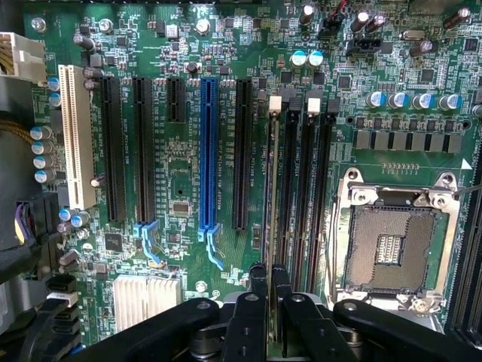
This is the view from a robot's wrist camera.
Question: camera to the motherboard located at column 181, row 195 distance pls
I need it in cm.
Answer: 19.2cm

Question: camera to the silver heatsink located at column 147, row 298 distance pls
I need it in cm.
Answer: 19.9cm

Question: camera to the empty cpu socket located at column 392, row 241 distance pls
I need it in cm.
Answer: 18.6cm

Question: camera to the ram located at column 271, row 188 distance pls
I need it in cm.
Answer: 18.4cm

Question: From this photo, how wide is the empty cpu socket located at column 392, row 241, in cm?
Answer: 4.8cm

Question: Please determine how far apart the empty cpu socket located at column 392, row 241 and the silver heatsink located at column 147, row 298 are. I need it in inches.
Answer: 6.5in

